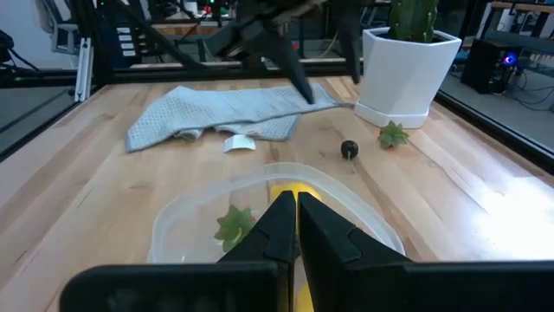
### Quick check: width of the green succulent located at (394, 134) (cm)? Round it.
4 cm

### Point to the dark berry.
(348, 149)

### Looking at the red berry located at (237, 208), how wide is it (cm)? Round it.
This photo doesn't show any red berry.

